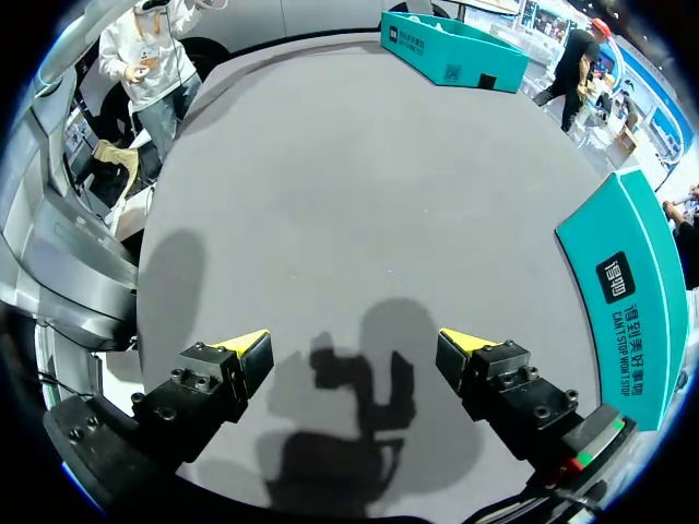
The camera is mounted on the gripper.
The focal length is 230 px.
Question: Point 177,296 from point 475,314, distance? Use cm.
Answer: roughly 34.7cm

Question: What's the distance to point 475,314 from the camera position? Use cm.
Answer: roughly 21.0cm

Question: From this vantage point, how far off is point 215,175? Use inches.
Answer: roughly 11.9in

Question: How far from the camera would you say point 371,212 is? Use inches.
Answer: roughly 10.4in

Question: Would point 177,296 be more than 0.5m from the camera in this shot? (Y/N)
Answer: N

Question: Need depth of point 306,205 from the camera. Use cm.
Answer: roughly 27.0cm

